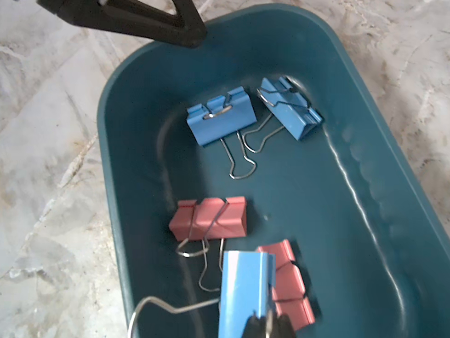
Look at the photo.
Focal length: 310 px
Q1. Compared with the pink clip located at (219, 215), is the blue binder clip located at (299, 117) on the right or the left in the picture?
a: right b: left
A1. a

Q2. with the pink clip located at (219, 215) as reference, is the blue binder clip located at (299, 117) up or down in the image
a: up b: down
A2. a

